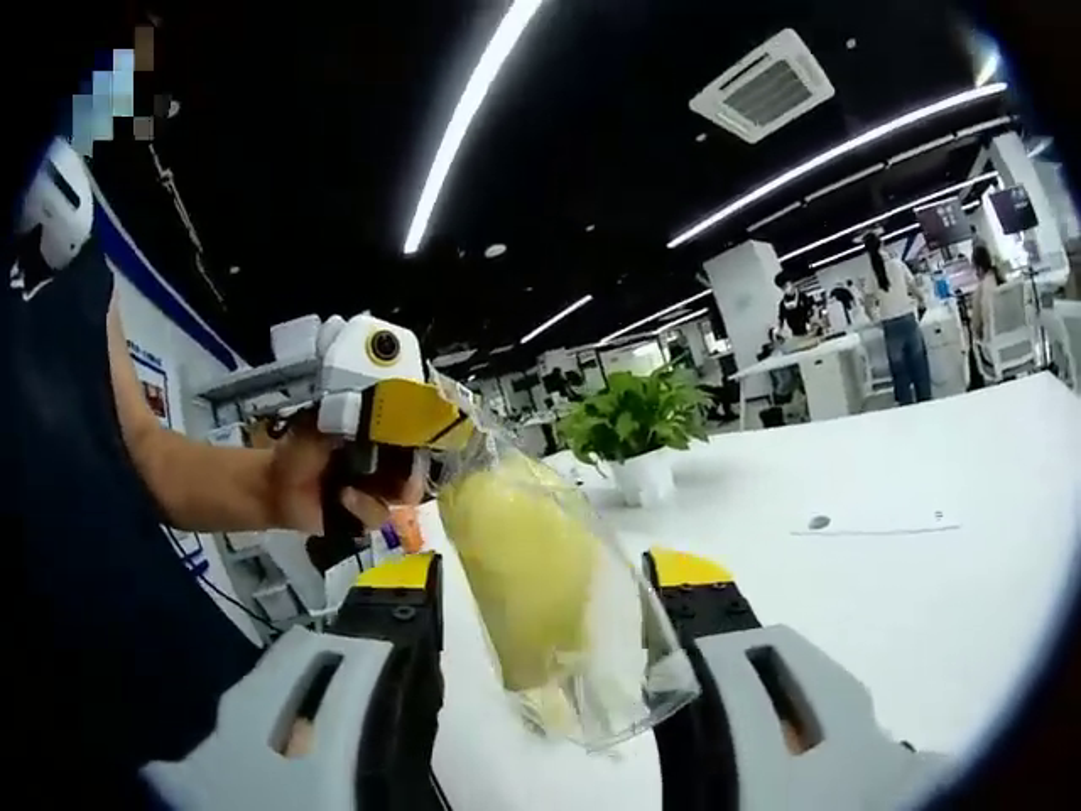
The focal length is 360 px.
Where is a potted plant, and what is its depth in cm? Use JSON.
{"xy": [639, 431], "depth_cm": 75.8}
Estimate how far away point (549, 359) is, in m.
5.895
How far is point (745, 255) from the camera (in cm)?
461.9
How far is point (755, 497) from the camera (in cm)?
59.7
